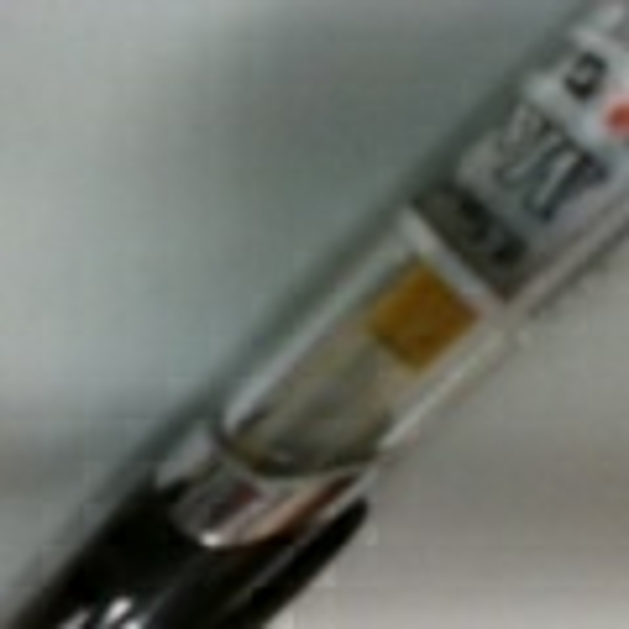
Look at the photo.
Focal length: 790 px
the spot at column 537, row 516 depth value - 6.5 cm
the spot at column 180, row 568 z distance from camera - 5.4 cm
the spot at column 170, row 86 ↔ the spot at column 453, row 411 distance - 3.2 cm
